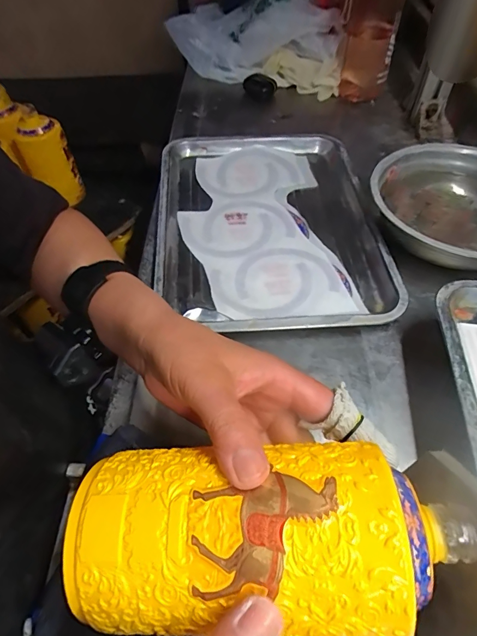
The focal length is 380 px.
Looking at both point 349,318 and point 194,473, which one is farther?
point 349,318

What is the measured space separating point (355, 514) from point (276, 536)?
0.034 m

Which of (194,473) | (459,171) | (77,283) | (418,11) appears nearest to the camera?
(194,473)

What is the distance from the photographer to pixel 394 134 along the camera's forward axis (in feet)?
2.090

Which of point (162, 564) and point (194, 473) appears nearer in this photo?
point (162, 564)

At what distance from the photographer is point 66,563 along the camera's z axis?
0.166 meters

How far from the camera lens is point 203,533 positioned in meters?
0.158

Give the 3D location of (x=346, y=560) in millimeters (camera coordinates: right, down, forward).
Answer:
(43, 96, 147)

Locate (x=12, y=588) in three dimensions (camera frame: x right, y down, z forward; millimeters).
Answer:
(-140, 167, 220)

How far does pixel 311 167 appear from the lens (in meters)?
0.557

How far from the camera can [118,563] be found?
15.9cm

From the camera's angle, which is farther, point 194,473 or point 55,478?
point 55,478

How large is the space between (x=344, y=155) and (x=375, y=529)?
50.7cm

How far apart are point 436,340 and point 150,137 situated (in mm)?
1908

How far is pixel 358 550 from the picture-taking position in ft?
0.485

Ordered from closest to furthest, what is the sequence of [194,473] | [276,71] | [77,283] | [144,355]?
[194,473] < [144,355] < [77,283] < [276,71]

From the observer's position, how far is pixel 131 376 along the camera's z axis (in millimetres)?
346

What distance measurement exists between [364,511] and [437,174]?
499 millimetres

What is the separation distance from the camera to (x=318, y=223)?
1.591 feet

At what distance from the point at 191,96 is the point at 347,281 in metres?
0.494

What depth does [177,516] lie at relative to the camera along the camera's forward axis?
164mm

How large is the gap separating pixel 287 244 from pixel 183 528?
36.2 cm

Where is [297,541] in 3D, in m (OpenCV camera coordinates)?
(0.024, 0.092, 0.152)
